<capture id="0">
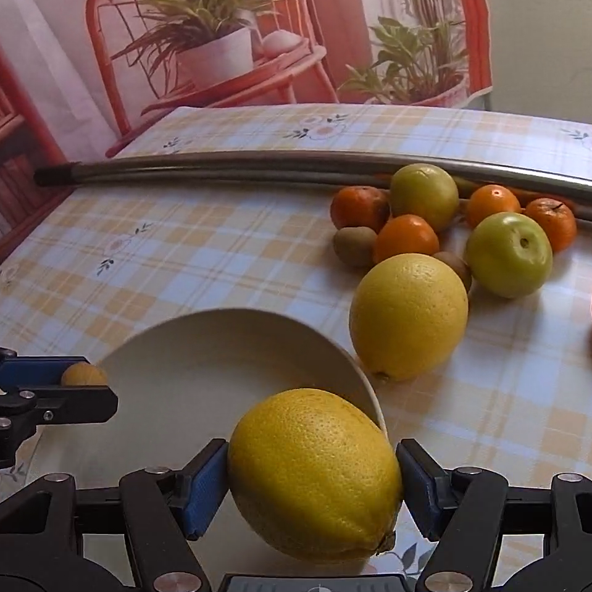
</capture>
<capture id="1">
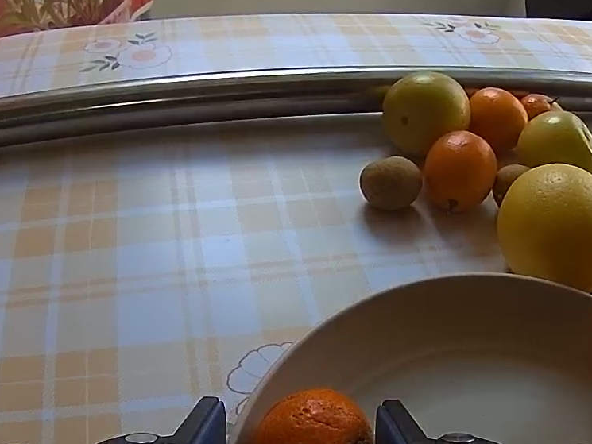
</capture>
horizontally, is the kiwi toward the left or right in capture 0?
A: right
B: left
B
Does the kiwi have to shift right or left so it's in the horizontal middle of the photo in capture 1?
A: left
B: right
A
